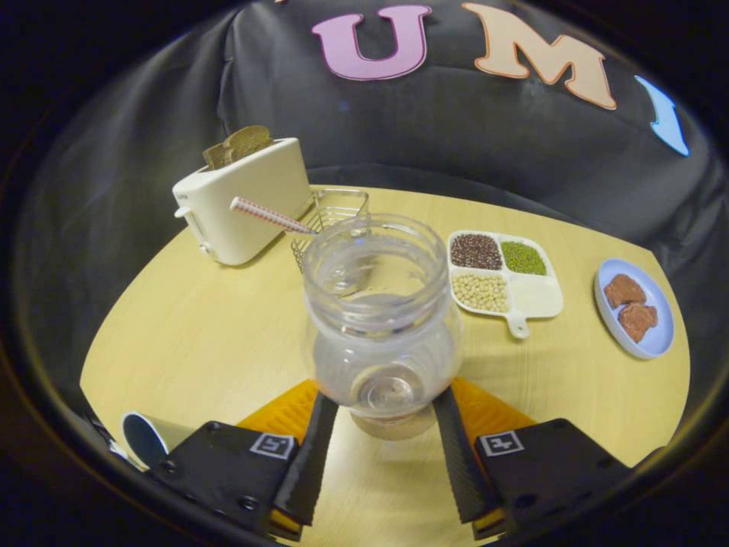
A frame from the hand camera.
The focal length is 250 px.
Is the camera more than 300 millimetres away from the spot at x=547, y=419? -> No.
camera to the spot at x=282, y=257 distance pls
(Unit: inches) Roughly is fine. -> About 14 inches.
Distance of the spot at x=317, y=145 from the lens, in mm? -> About 613 millimetres.
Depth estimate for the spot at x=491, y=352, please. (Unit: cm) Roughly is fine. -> About 22 centimetres.
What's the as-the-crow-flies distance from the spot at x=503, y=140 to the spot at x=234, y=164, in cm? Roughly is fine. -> About 51 centimetres.
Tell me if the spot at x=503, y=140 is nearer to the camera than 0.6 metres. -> Yes.
